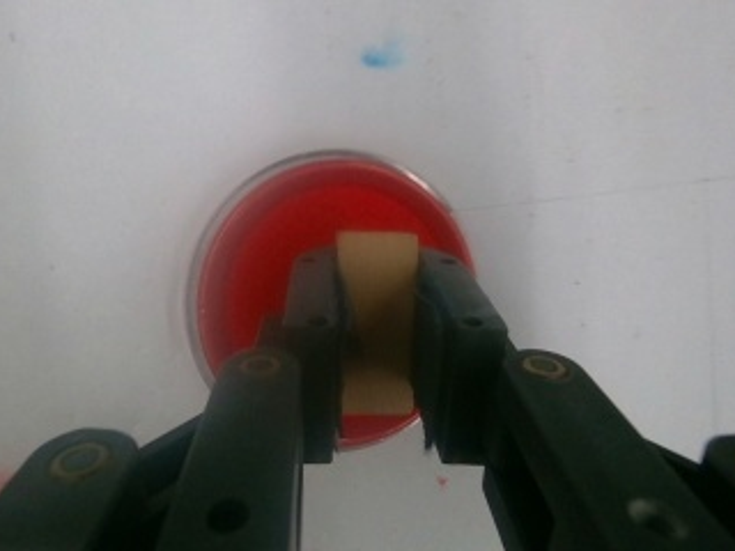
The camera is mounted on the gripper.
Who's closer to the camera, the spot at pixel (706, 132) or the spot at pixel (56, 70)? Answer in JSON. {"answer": "spot at pixel (56, 70)"}
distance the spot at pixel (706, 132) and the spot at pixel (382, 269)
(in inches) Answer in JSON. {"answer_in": 6.1}
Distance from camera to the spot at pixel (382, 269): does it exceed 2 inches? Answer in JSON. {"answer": true}
